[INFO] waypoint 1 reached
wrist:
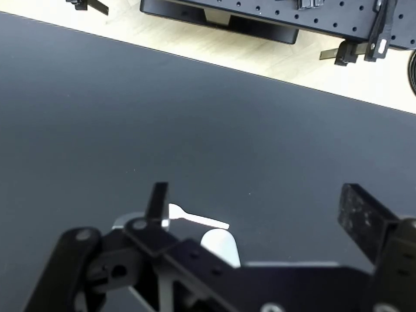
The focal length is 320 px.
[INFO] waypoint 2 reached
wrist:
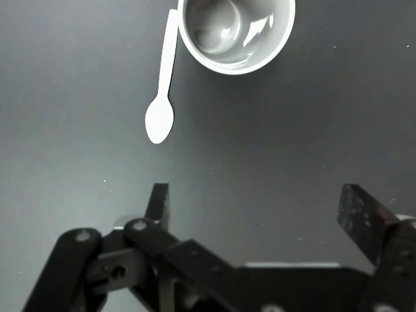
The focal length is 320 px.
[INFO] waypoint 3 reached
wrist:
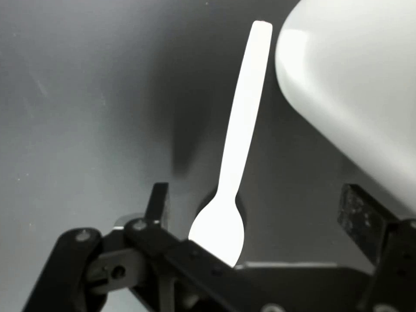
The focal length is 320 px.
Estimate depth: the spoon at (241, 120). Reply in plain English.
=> The camera sees the spoon at (241, 120) at a depth of 0.168 metres.
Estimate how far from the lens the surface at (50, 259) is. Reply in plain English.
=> From the viewpoint of this photo, the surface at (50, 259) is 0.095 metres away.
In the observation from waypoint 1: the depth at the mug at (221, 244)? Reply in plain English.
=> Looking through the camera, the mug at (221, 244) is about 0.573 metres away.
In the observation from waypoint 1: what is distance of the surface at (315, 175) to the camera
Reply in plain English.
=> The camera depth at the surface at (315, 175) is 0.596 metres.
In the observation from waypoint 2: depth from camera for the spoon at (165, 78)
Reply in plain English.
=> The distance between the camera and the spoon at (165, 78) comes out to 0.359 metres.
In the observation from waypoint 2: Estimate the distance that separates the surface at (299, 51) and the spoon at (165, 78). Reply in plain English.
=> Going straight from the surface at (299, 51) to the spoon at (165, 78) covers 0.159 metres.
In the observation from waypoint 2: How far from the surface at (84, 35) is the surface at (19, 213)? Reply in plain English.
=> The distance separating the surface at (19, 213) and the surface at (84, 35) is roughly 0.235 metres.
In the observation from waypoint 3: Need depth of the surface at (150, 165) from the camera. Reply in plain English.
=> The surface at (150, 165) has a depth from the camera of 0.176 metres.
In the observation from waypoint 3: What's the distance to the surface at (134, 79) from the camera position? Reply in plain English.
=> The range from the camera to the surface at (134, 79) is 0.161 metres.
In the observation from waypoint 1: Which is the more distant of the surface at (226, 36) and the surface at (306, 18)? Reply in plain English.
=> Of the surface at (226, 36) and the surface at (306, 18), the one with the larger depth is the surface at (226, 36).
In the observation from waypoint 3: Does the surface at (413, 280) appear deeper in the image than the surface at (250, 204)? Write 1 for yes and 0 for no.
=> 0
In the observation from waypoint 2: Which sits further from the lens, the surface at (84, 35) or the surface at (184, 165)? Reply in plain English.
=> Between the surface at (184, 165) and the surface at (84, 35), the greater distance from the camera belongs to the surface at (184, 165).
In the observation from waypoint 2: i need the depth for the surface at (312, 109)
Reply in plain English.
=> Looking through the camera, the surface at (312, 109) is about 0.398 metres away.
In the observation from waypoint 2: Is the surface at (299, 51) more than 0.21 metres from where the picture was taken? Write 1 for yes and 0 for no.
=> 1
